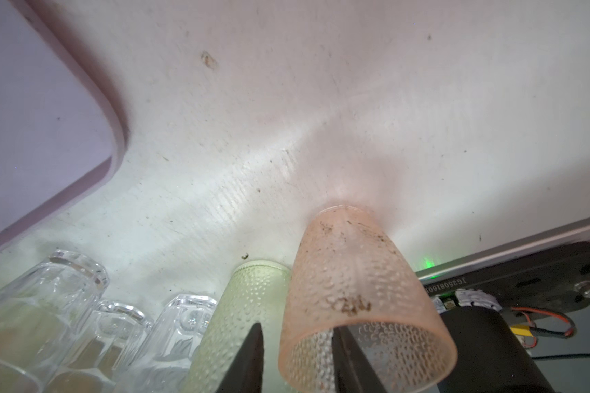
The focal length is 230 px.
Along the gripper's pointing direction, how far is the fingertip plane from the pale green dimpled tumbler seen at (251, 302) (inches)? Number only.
1.8

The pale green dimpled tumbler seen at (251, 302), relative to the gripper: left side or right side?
left

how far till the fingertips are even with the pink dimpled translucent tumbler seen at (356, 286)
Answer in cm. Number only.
0.7

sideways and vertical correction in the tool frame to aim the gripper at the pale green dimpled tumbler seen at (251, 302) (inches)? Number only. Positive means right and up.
-1.2, -1.3

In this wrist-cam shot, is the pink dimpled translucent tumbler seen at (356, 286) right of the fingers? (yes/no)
Yes.

